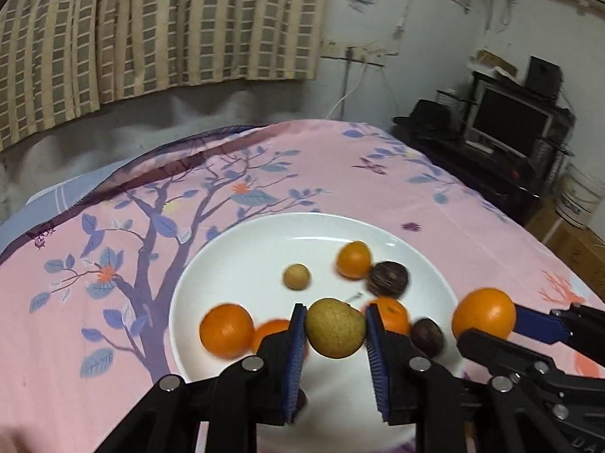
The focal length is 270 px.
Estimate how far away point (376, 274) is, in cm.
26.4
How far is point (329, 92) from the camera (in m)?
1.040
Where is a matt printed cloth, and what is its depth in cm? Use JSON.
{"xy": [427, 202], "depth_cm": 43.0}
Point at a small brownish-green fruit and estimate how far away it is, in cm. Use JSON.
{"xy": [334, 329], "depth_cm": 10.8}
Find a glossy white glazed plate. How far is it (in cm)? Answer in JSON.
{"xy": [232, 264], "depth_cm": 26.1}
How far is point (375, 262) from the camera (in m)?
0.301
